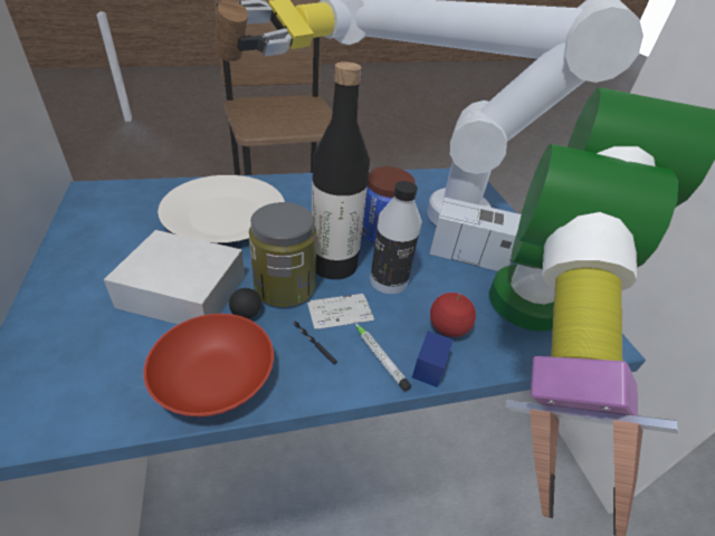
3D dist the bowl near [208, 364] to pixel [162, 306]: 10.1 centimetres
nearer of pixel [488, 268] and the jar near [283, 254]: The jar near [283, 254]
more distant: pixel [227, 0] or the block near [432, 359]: Pixel [227, 0]
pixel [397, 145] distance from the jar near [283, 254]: 233.9 centimetres
